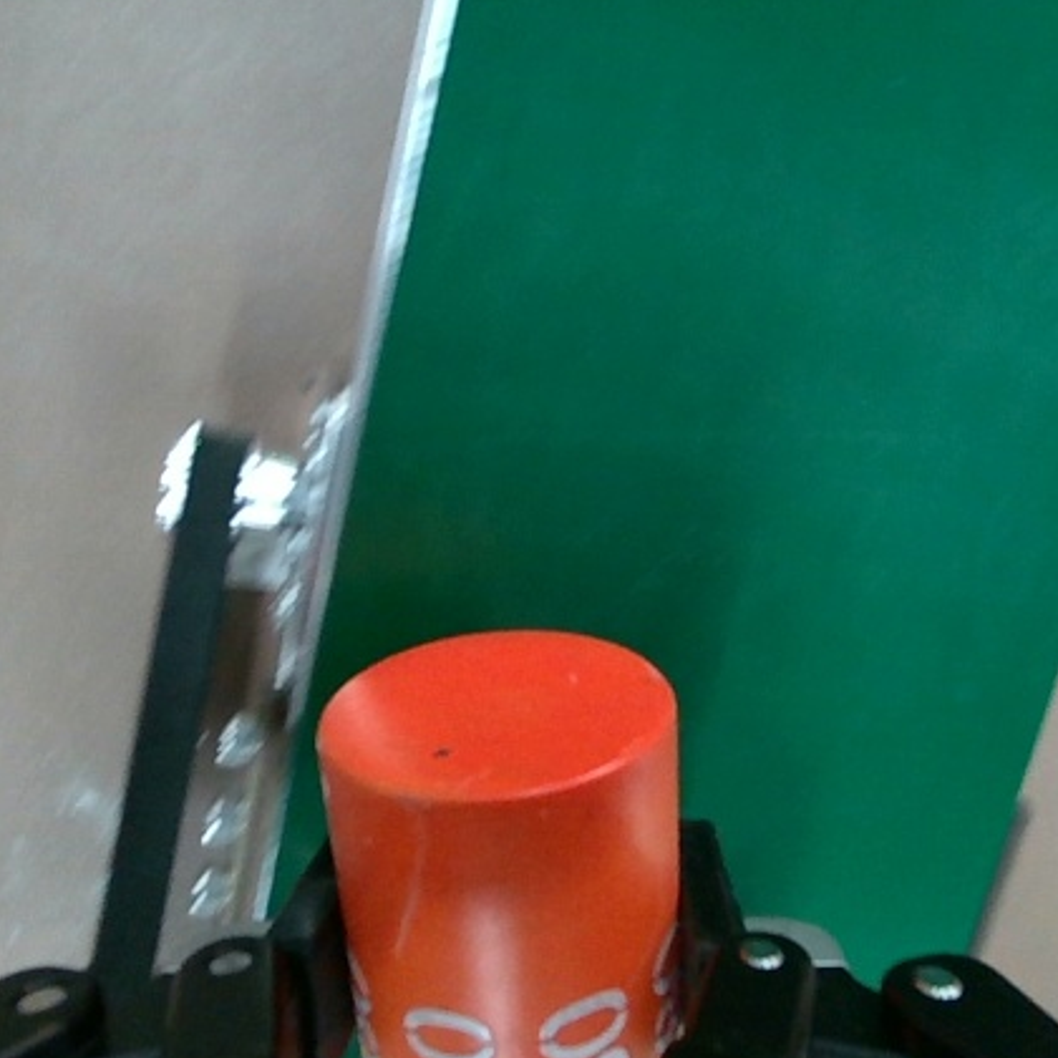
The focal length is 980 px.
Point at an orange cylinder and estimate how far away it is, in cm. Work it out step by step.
Position in the image: (497, 767)
Endpoints: (336, 864), (676, 864)
Apparent size = 676 - 336 = 340 px
Real size ~ 4.3 cm
Distance from the camera = focal length * real size / apparent size = 980 * 4.3 / 340 = 12.4 cm
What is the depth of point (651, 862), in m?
0.120
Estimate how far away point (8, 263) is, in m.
0.193
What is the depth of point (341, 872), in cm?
12.4
